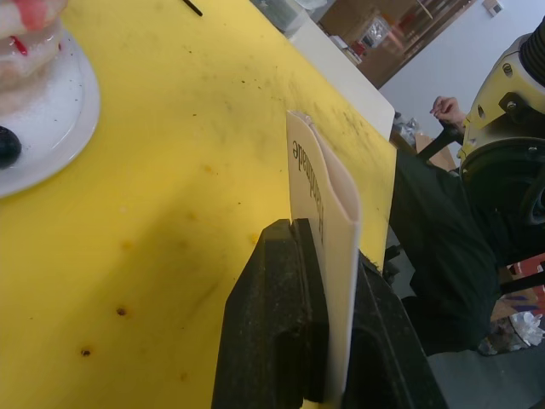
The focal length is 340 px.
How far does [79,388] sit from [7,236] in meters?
0.048

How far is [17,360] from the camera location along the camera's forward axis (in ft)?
0.271

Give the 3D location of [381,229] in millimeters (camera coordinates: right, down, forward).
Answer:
(79, 18, 246)

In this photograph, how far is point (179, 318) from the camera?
0.113 m

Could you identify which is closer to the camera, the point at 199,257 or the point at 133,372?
the point at 133,372

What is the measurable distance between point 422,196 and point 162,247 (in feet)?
2.863

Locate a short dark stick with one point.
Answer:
[192, 7]

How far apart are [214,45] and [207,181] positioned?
13.2cm

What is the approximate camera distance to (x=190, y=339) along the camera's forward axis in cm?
11.1

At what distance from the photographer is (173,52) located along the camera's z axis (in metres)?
0.204

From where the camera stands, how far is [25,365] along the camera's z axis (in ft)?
0.272

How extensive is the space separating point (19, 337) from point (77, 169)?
60 millimetres

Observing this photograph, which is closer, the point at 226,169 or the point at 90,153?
the point at 90,153

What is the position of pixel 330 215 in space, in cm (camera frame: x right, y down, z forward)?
(1.1, 0.2, 6.2)

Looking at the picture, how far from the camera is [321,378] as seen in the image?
0.208 ft

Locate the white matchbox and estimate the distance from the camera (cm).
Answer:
(319, 200), 6.9 cm

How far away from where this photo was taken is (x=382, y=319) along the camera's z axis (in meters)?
0.061

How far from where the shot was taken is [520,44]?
0.561ft

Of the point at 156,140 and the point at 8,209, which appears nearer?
the point at 8,209
